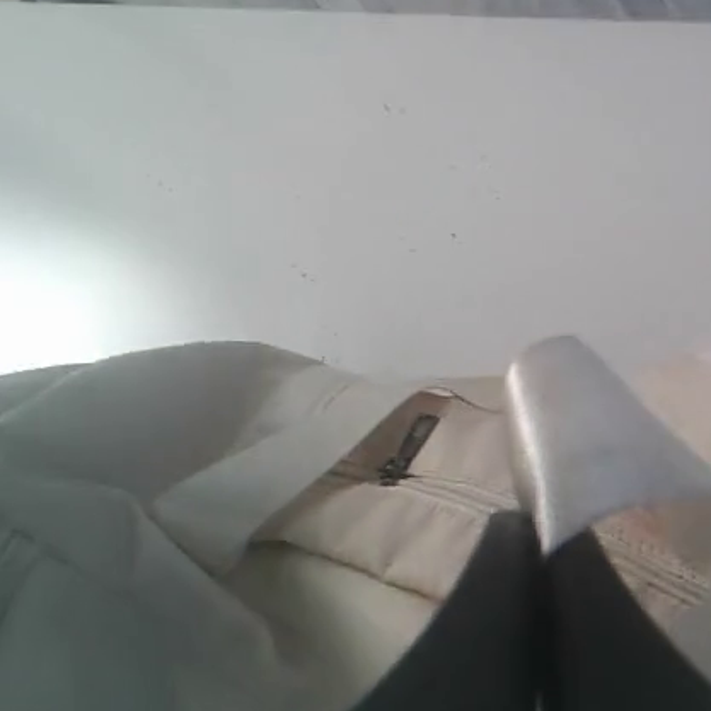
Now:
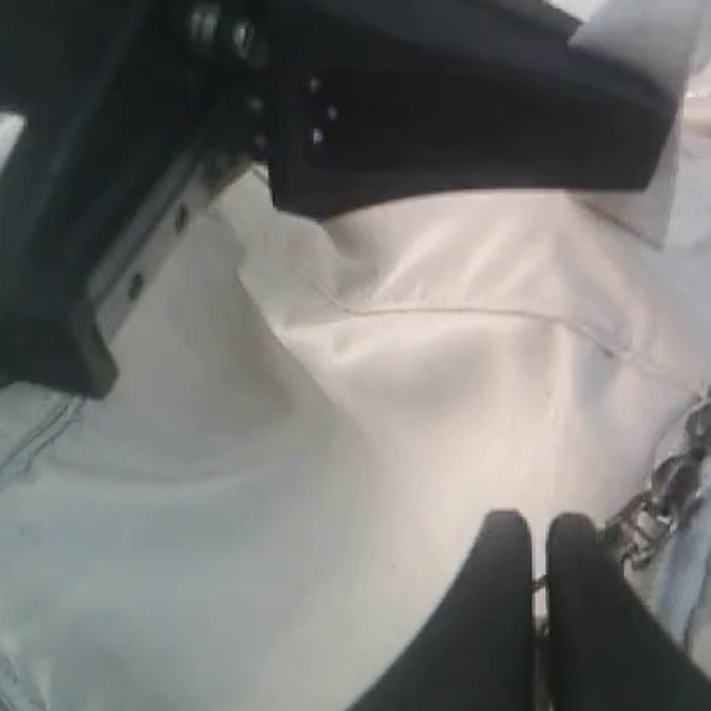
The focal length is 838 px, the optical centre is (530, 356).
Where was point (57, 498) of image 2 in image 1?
out of view
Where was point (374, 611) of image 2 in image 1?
out of view
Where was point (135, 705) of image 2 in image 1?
out of view
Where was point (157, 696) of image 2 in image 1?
out of view
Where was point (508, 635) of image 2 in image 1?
on the gripper
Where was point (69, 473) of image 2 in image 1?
out of view
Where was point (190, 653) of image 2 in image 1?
out of view
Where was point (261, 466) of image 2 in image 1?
out of view
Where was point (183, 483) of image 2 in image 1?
out of view
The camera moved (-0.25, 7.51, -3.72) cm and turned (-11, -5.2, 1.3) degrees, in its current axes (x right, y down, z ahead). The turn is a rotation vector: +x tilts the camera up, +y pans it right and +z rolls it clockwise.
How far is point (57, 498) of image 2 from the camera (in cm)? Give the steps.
Match in image 1: out of view, so can't triangulate
Depth ~ 37.1 cm
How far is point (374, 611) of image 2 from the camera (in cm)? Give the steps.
Match in image 1: out of view, so can't triangulate
Depth ~ 31.5 cm
